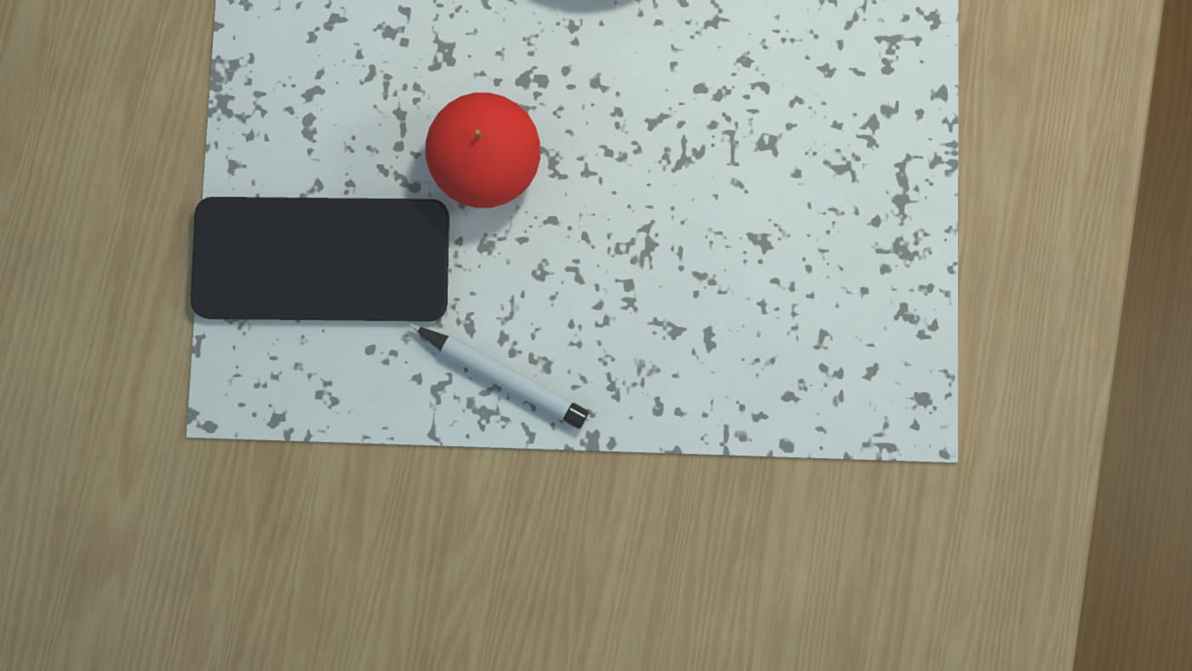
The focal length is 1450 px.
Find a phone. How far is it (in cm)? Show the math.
Location: (320, 259)
Edge pixels: (193, 257), (448, 260)
Size in pixels = sqrt((448 - 193)^2 + (260 - 257)^2) = 255 px
True size: about 14.7 cm
Depth = focal length * true size / size in pixels = 1450 * 14.7 / 255 = 83.6 cm
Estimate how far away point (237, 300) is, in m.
0.829
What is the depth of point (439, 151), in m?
0.796
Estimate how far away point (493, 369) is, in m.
0.821
